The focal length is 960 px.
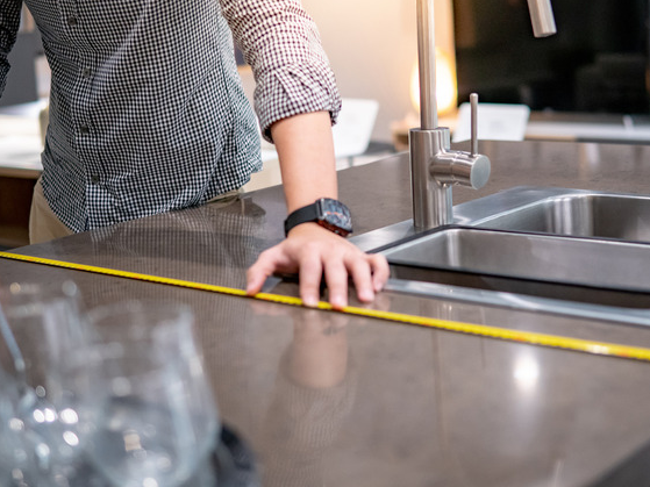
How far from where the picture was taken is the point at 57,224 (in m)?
1.60

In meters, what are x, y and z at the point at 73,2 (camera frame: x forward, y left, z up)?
(1.37, 0.35, 0.34)

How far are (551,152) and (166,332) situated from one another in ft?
4.64

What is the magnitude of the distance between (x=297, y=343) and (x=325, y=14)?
16.1 ft

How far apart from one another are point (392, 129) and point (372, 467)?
4.71 meters

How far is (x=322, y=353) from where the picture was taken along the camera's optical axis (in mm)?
813

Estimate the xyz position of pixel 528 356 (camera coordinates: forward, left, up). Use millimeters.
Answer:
(774, -165, -91)

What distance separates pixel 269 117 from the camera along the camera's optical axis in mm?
1167

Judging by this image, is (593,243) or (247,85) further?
(247,85)

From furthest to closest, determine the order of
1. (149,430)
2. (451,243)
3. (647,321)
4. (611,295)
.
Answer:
(451,243), (611,295), (647,321), (149,430)

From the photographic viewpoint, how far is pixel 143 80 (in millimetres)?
1408

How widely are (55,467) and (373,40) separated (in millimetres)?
4985

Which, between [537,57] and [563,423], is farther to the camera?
[537,57]

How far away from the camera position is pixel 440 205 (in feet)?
4.13

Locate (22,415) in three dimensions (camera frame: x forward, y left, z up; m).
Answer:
(0.56, 0.17, -0.10)

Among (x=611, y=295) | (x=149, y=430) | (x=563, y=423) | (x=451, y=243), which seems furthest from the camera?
(x=451, y=243)

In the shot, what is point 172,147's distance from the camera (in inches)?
57.4

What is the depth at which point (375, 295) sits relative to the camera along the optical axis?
3.17 ft

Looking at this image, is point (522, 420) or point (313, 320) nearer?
point (522, 420)

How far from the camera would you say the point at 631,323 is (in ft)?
2.71

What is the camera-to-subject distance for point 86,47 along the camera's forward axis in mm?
1412

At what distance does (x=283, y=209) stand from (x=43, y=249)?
342mm

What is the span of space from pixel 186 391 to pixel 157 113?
99cm
